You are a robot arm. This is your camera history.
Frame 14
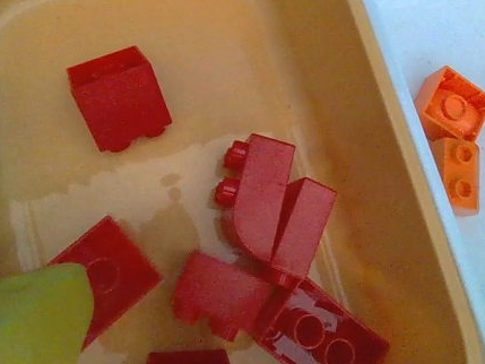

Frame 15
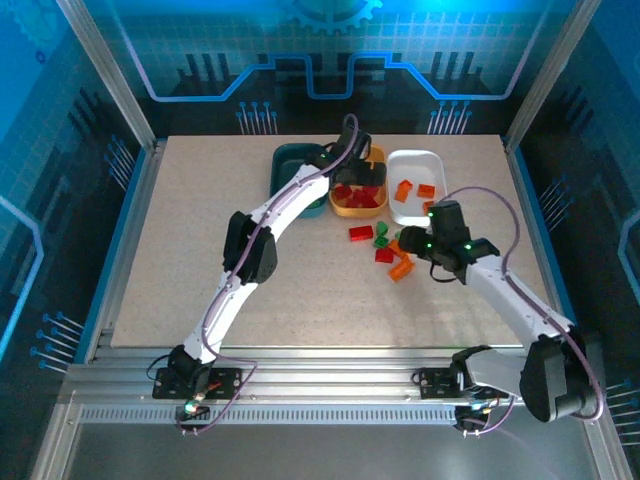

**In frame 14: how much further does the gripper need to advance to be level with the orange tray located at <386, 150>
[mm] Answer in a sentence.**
Looking down the gripper's axis, the fingertips are behind the orange tray located at <386, 150> by 76 millimetres.

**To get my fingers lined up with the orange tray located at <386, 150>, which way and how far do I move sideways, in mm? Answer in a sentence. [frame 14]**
To be in line with the orange tray located at <386, 150>, the fingertips should slide 35 millimetres right.

